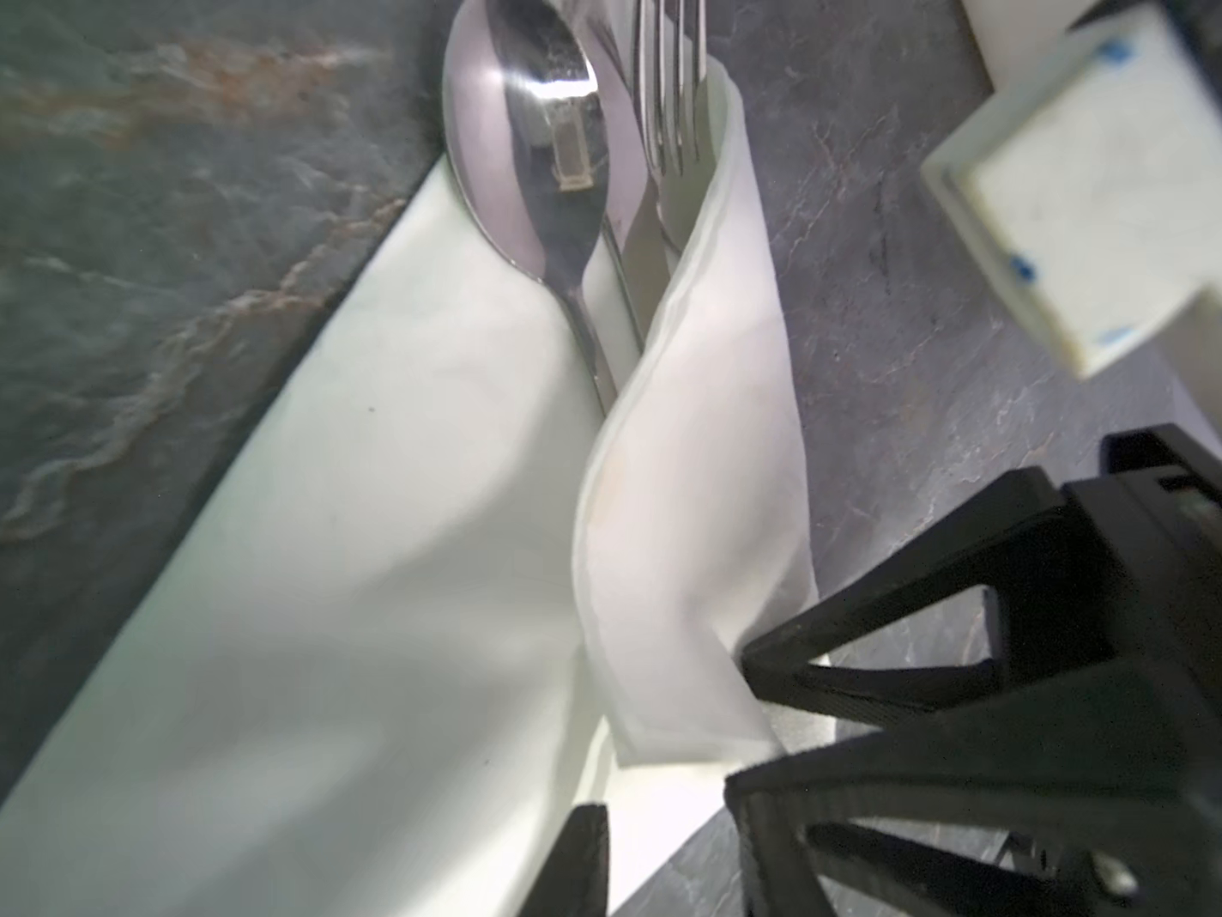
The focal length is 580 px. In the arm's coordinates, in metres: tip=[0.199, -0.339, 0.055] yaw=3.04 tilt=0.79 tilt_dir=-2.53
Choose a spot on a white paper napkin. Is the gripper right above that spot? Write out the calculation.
White paper napkin: pixel (327, 625)
Spot straight below the gripper: (541, 759)
Offset right in the picture ≈ -0.041 m
Offset up in the picture ≈ 0.032 m
Picture right, in the arm's axes = (cos(yaw), sin(yaw)) = (cos(3.04), sin(3.04)) = (-0.995, 0.101)
Picture up, in the arm's axes = (-sin(yaw), cos(yaw)) = (-0.101, -0.995)
Move = offset right · picture right + offset up · picture up = -0.041 · (-0.995, 0.101) + 0.032 · (-0.101, -0.995) = (0.038, -0.036) m
Target = tip + move = (0.199, -0.339) + (0.038, -0.036) = (0.237, -0.375) m
Length of the move = √(0.038² + (-0.036)²) = 0.052 m
Lined up (within 0.02 m)? 0.052 ≥ 0.02, so no
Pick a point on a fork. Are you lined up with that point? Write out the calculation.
Fork: pixel (666, 88)
Spot straight below the gripper: (541, 759)
Offset right in the picture ≈ 0.029 m
Offset up in the picture ≈ 0.148 m
Picture right, in the arm's axes = (cos(yaw), sin(yaw)) = (cos(3.04), sin(3.04)) = (-0.995, 0.101)
Picture up, in the arm's axes = (-sin(yaw), cos(yaw)) = (-0.101, -0.995)
Move = offset right · picture right + offset up · picture up = 0.029 · (-0.995, 0.101) + 0.148 · (-0.101, -0.995) = (-0.044, -0.144) m
Target = tip + move = (0.199, -0.339) + (-0.044, -0.144) = (0.155, -0.483) m
Length of the move = √((-0.044)² + (-0.144)²) = 0.151 m
Lined up (within 0.02 m)? 0.151 ≥ 0.02, so no
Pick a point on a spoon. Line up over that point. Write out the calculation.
Spoon: pixel (533, 151)
Spot straight below the gripper: (541, 759)
Offset right in the picture ≈ -0.005 m
Offset up in the picture ≈ 0.122 m
Picture right, in the arm's axes = (cos(yaw), sin(yaw)) = (cos(3.04), sin(3.04)) = (-0.995, 0.101)
Picture up, in the arm's axes = (-sin(yaw), cos(yaw)) = (-0.101, -0.995)
Move = offset right · picture right + offset up · picture up = -0.005 · (-0.995, 0.101) + 0.122 · (-0.101, -0.995) = (-0.007, -0.122) m
Target = tip + move = (0.199, -0.339) + (-0.007, -0.122) = (0.192, -0.461) m
Length of the move = √((-0.007)² + (-0.122)²) = 0.122 m
Already lined up (within 0.02 m)? 0.122 ≥ 0.02, so no
